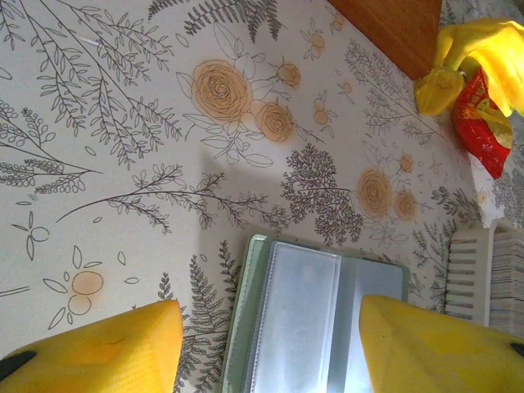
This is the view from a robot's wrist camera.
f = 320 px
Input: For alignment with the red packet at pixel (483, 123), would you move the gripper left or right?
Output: Relative to the end effector, the red packet at pixel (483, 123) falls on the right.
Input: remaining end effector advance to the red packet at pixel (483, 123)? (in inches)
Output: Measured along the approach axis, the fingertips are short of the red packet at pixel (483, 123) by 9.4 inches.
